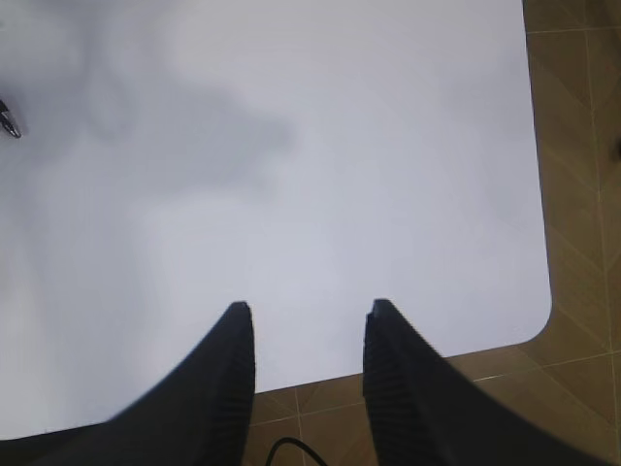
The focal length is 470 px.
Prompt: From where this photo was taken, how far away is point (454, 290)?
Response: 353 mm

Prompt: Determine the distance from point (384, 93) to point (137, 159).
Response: 175 mm

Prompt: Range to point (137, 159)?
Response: 311 mm

